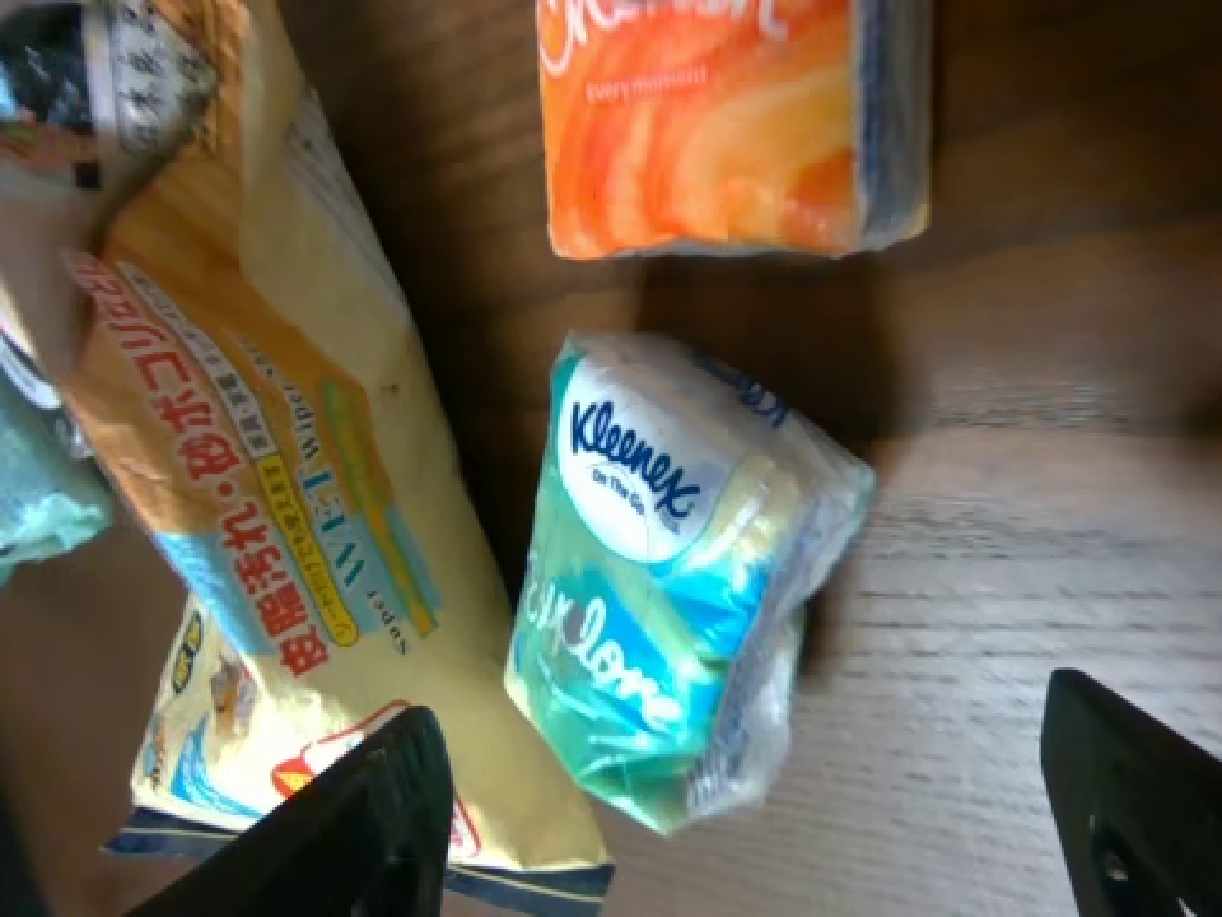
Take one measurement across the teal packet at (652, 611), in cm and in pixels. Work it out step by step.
True span ≈ 7.2 cm
Opposite edges: (592, 792), (733, 370)
Span in pixels = √((733 - 592)² + (792 - 370)²) = 445 px
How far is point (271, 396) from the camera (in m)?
0.146
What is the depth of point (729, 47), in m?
0.100
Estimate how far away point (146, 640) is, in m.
0.316
